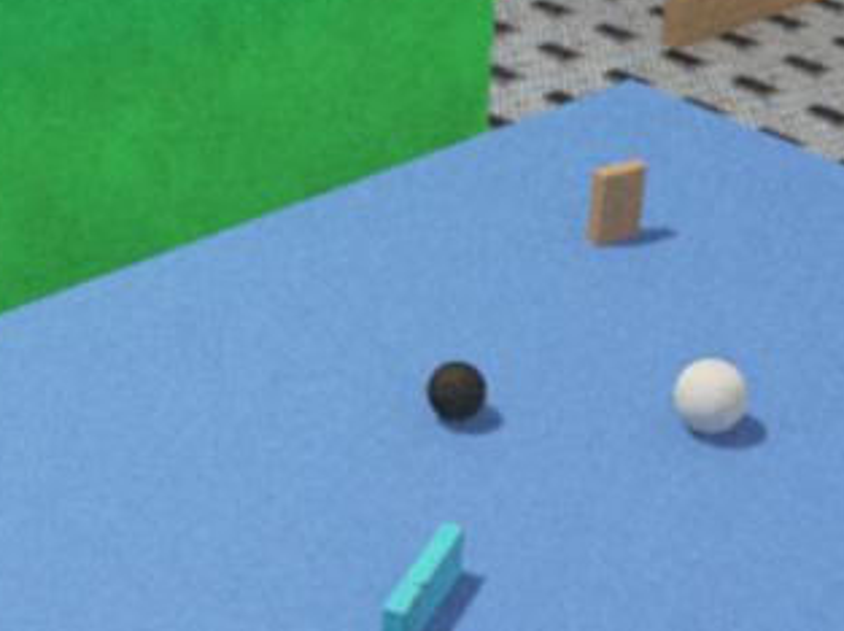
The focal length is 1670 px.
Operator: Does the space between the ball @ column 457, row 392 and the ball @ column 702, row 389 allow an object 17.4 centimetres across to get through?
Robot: no
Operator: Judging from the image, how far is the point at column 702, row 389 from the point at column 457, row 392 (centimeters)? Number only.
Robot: 13.1
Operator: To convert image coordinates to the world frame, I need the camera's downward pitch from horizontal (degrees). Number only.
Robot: 30
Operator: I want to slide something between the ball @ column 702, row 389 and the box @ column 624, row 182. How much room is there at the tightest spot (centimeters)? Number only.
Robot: 19.2
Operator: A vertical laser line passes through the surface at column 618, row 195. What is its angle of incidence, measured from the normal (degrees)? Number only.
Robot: 90
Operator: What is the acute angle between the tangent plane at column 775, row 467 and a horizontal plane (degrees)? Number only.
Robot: 0
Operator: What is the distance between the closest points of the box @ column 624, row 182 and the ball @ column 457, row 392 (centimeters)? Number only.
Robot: 20.9
